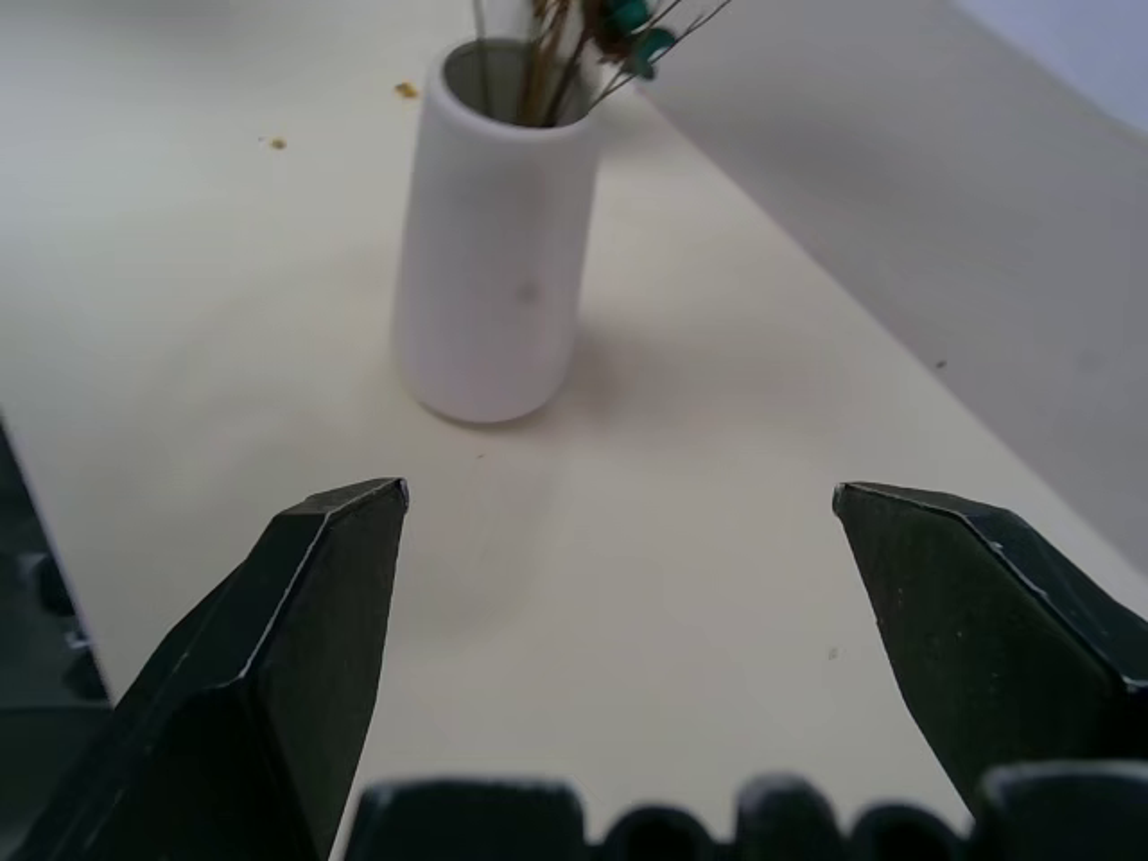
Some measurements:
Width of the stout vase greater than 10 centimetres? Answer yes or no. No.
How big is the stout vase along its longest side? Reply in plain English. Best guess, 14.2 centimetres.
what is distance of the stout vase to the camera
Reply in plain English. That's 23.3 centimetres.
